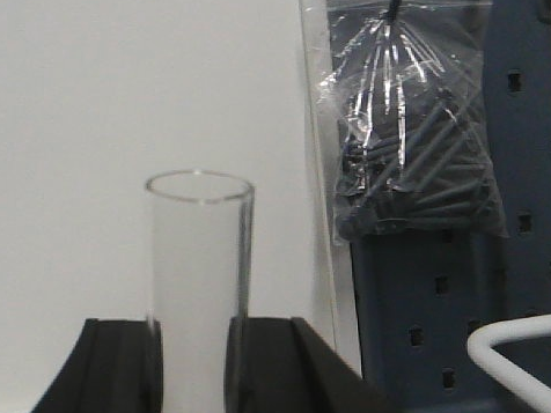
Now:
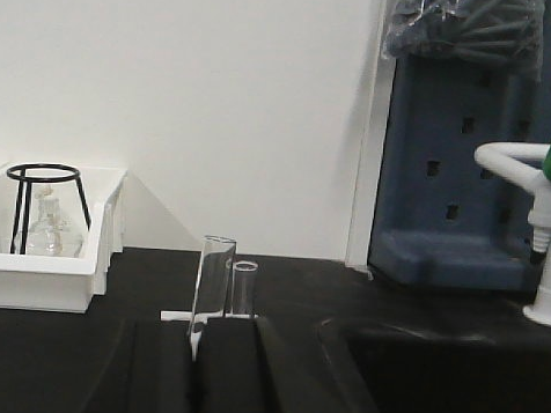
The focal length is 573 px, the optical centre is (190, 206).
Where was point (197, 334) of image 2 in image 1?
on the gripper
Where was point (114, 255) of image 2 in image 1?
out of view
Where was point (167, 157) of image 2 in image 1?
hidden
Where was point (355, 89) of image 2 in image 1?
[313, 265]
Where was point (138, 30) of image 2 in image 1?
[63, 249]
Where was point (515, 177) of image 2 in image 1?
[532, 399]
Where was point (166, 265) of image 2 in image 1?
out of view
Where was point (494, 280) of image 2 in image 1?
out of view
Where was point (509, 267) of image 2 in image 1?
out of view
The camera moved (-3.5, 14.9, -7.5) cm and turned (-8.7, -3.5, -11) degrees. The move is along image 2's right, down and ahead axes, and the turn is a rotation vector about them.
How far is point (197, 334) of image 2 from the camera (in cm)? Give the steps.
In image 1: it moves with the camera, so can't triangulate
Depth by eye ≈ 11.0 cm
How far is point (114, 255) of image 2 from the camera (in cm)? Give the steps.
In image 1: out of view, so can't triangulate
Depth by eye ≈ 76.9 cm
